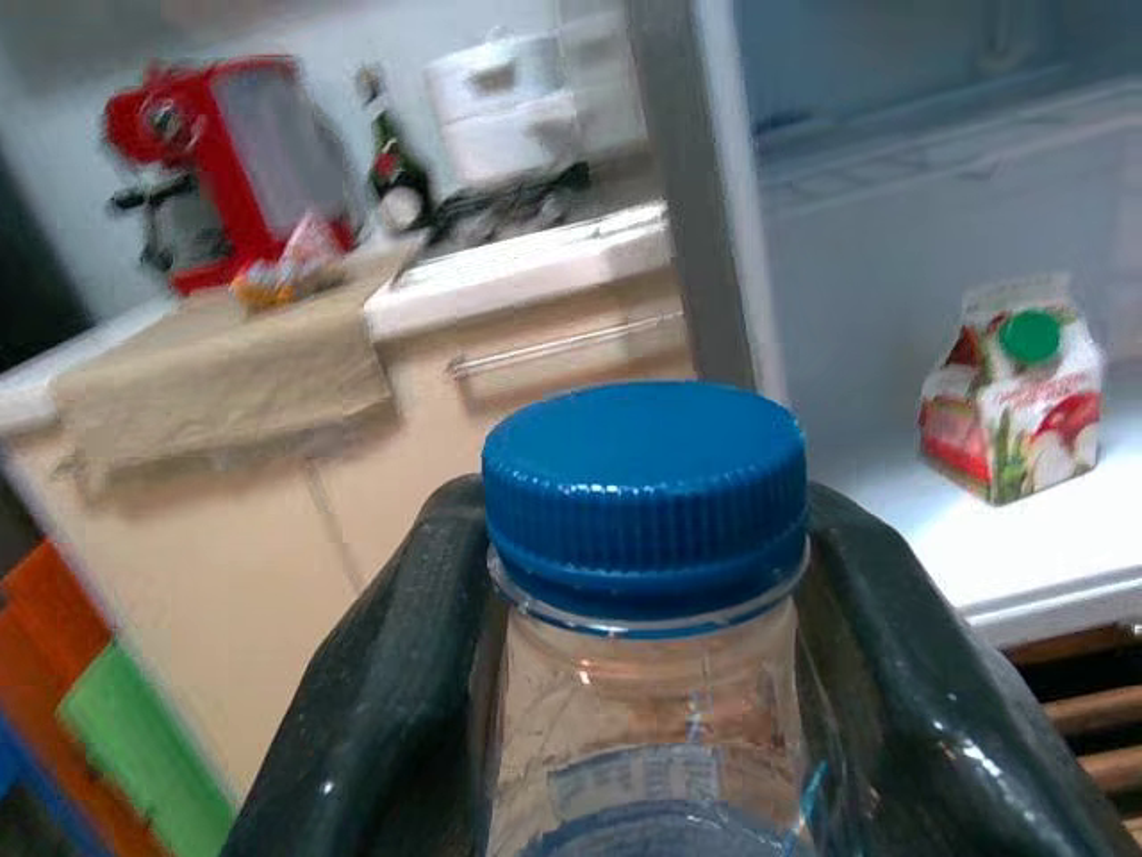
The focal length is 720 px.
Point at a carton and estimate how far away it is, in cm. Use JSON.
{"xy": [1012, 402], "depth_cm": 38.3}
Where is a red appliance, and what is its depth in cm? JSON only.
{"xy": [247, 156], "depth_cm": 91.1}
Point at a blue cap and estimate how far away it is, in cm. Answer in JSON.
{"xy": [648, 500], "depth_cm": 5.9}
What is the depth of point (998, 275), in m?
0.449
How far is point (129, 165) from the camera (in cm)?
95.4
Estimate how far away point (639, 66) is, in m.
0.250
